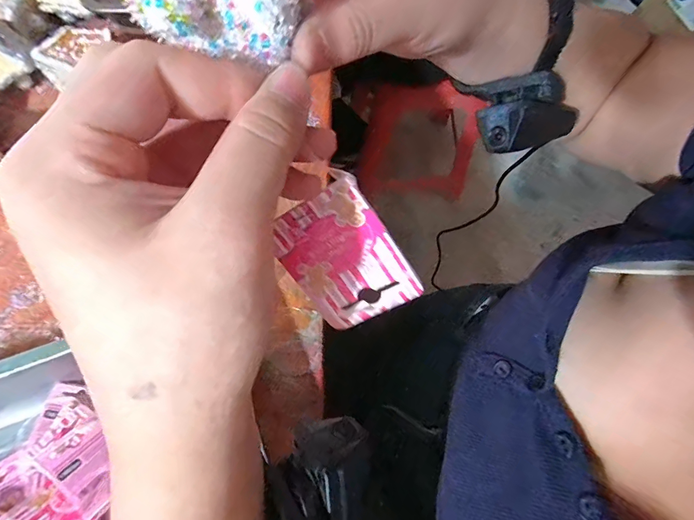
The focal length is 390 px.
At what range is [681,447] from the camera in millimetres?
181

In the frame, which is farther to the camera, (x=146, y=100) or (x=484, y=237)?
(x=484, y=237)

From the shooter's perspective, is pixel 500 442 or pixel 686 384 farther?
pixel 500 442

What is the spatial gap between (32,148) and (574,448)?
256mm

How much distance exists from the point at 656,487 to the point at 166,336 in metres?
0.224

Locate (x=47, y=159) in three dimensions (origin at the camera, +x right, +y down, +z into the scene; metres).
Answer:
(-0.070, -0.024, 0.093)

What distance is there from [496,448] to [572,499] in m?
0.045

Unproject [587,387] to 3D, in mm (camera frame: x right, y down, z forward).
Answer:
(135, 72, 221)

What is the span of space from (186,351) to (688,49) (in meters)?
0.348

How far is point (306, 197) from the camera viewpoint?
0.147 meters

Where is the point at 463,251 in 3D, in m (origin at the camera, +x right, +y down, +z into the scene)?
(0.370, -0.026, 1.256)

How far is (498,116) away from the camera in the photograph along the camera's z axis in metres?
0.235

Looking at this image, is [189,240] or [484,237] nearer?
[189,240]

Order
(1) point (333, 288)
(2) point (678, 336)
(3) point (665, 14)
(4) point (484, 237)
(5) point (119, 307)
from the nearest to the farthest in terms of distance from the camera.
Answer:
(5) point (119, 307) < (1) point (333, 288) < (2) point (678, 336) < (4) point (484, 237) < (3) point (665, 14)

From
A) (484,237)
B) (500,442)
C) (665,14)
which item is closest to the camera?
(500,442)

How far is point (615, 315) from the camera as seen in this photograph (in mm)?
226

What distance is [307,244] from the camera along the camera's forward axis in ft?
0.524

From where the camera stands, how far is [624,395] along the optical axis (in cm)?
20.6

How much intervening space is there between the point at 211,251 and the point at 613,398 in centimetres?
22.1

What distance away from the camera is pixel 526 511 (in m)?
0.204

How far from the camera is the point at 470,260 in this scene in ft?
4.120

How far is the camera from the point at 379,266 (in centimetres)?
16.2

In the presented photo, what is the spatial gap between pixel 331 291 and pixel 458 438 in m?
0.152
